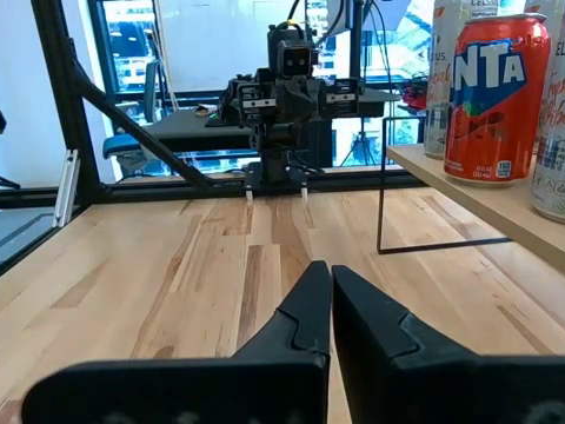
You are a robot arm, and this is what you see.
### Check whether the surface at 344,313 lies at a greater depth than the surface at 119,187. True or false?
False

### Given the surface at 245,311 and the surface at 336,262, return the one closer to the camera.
surface at 245,311

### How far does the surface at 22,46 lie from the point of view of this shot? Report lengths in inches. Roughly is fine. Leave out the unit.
102

